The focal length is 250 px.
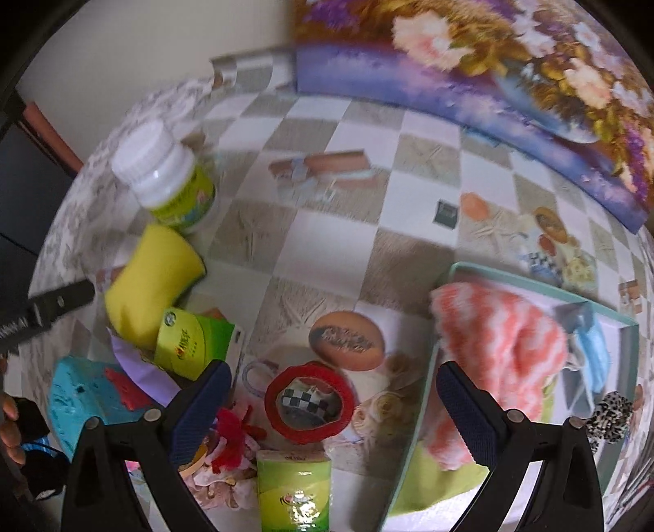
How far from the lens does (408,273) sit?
18.0 centimetres

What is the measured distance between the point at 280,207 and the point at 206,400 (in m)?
0.166

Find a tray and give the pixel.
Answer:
(613,316)

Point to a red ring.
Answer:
(310, 404)

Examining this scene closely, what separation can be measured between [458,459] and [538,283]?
0.452 ft

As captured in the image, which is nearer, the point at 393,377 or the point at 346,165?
the point at 393,377

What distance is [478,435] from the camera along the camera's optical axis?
0.064 metres

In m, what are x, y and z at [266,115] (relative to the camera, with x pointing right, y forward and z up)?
(-0.079, 0.245, 0.210)

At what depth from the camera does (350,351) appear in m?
0.168

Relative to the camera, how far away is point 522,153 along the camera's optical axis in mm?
209

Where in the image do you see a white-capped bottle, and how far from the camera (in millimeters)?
[164, 177], 136 millimeters

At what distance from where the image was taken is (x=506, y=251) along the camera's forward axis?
17.8 cm

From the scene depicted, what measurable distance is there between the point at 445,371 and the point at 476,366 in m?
0.029

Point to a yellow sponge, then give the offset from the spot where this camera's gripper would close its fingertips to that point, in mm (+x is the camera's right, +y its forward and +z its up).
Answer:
(148, 283), offset (-147, 32, 40)

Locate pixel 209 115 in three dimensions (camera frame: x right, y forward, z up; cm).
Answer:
(-17.1, 26.1, 24.3)

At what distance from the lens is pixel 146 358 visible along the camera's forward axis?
0.134m

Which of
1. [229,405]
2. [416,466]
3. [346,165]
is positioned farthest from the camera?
[346,165]

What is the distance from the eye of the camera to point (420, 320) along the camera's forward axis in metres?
0.170

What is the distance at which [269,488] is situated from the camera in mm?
115

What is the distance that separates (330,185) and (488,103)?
216mm

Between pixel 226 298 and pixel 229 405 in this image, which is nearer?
pixel 229 405

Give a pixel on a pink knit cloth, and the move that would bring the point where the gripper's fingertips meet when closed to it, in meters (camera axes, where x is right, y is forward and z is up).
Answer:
(501,347), offset (0.090, -0.019, 0.005)
